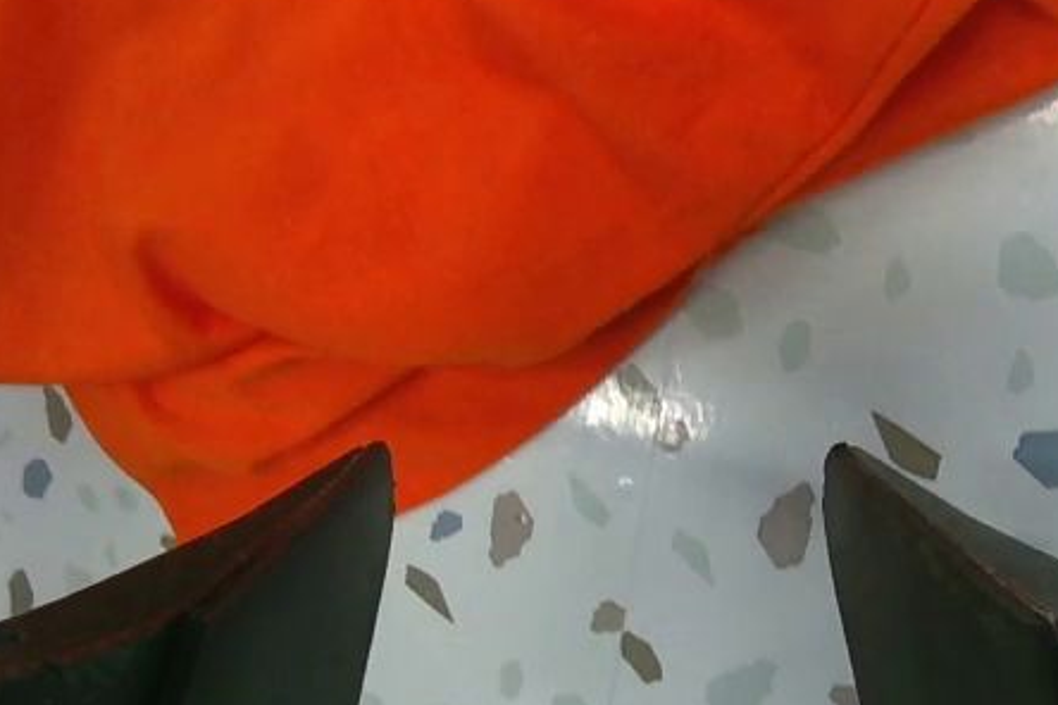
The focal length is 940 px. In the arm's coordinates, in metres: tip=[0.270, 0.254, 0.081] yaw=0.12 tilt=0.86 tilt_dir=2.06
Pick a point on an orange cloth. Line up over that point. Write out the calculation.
Orange cloth: pixel (318, 113)
Going straight down, the gripper lands at: (729, 413)
Offset right in the image ≈ -0.085 m
Offset up in the image ≈ 0.068 m
Image right, in the arm's axes = (cos(yaw), sin(yaw)) = (cos(0.12), sin(0.12)) = (0.993, 0.120)
Image up, in the arm's axes = (-sin(yaw), cos(yaw)) = (-0.120, 0.993)
Move = offset right * image right + offset up * image up = -0.085 * (0.993, 0.120) + 0.068 * (-0.120, 0.993) = (-0.093, 0.057) m
New position = tip + move = (0.270, 0.254) + (-0.093, 0.057) = (0.177, 0.311) m
Distance to move = sqrt((-0.093)^2 + 0.057^2) = 0.109 m
Lined up before moving (within 0.02 m)? 0.109 >= 0.02, so no
